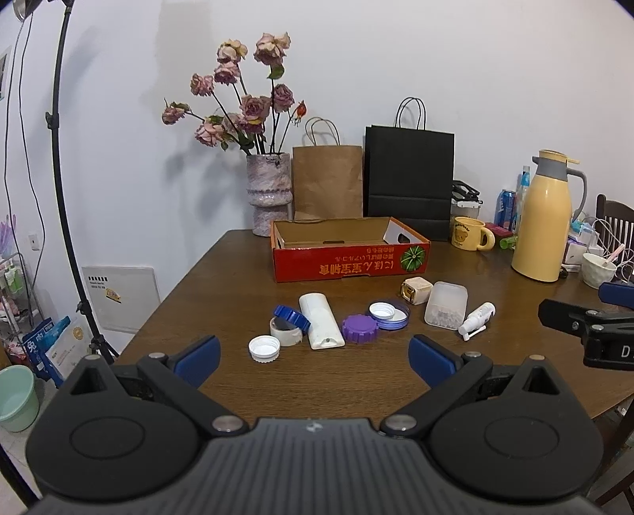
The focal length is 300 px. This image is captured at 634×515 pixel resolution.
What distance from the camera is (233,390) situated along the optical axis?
31.3 centimetres

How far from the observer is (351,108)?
810 millimetres

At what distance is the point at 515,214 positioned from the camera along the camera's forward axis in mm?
859

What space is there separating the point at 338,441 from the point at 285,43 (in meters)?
0.681

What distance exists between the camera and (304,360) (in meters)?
0.367

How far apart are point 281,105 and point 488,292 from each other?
0.634m

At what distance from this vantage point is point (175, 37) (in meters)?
0.700

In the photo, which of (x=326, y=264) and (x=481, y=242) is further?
(x=481, y=242)

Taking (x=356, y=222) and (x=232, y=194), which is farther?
(x=232, y=194)

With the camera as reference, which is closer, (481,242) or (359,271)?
(359,271)

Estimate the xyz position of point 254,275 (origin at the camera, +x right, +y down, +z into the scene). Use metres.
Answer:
(-0.126, 0.024, 0.607)

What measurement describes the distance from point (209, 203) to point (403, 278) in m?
0.681

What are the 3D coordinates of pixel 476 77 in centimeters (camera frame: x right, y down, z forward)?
(54.1, -62.5, 73.5)

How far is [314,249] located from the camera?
55.6 centimetres

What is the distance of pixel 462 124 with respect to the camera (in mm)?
807

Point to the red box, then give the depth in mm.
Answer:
(348, 248), 566 mm

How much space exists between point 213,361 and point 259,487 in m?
0.094

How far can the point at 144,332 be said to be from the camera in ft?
1.327
